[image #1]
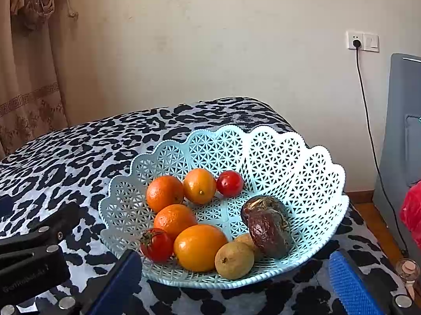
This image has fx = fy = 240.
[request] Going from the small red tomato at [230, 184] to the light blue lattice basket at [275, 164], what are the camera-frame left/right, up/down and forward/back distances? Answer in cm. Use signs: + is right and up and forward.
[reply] [5.2, 2.2, 1.7]
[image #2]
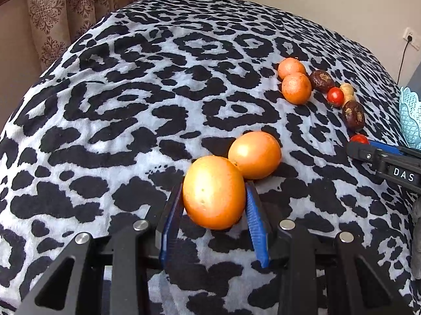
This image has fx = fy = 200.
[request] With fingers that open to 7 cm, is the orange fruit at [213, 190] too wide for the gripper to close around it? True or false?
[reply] false
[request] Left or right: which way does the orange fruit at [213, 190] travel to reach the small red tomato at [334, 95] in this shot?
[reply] right
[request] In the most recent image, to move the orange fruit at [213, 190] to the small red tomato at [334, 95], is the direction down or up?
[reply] up
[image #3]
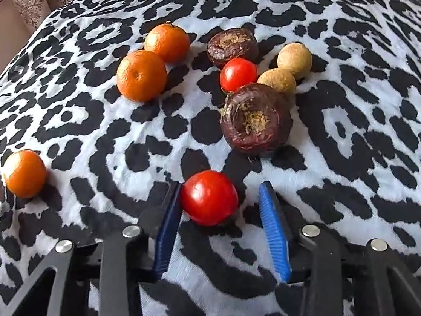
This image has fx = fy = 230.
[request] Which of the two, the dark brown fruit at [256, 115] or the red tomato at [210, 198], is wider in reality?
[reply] dark brown fruit
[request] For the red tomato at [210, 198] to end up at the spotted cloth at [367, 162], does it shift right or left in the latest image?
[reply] right
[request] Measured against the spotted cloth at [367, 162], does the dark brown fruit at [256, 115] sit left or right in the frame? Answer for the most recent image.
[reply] left
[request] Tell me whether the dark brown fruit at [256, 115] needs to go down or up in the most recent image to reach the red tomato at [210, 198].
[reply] down
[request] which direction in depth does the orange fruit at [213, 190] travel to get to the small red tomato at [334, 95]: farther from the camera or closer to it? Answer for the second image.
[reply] farther
